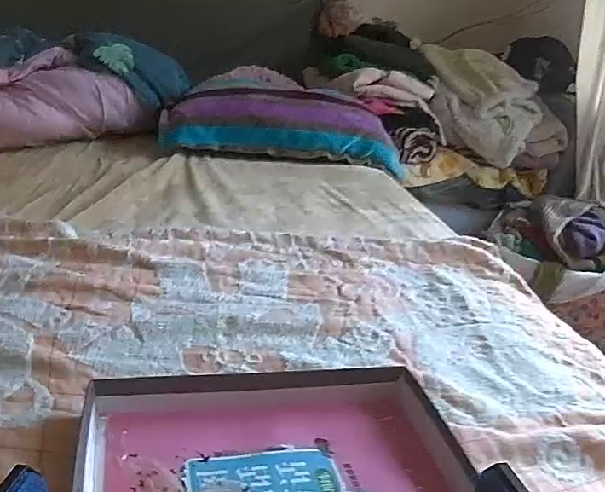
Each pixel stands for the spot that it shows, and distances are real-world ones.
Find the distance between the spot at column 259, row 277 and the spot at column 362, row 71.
1.23 metres
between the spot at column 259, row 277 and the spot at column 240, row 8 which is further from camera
the spot at column 240, row 8
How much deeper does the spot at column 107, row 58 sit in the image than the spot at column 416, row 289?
0.48 metres
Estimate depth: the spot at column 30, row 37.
1.28 metres
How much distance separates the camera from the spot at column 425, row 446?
0.44 metres
